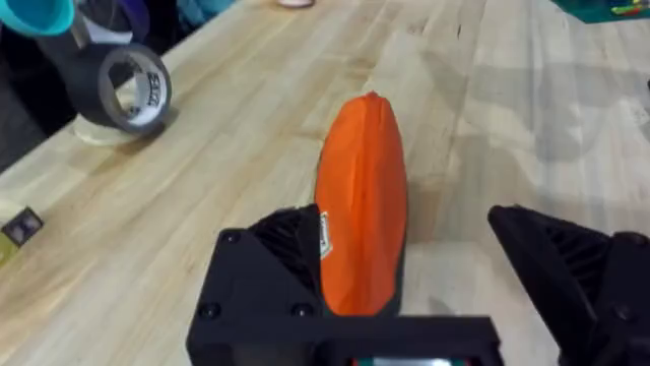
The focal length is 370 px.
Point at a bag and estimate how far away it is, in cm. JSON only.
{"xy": [362, 229], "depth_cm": 24.8}
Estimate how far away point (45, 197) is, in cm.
37.9
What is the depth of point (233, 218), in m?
0.364
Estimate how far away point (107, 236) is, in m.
0.348
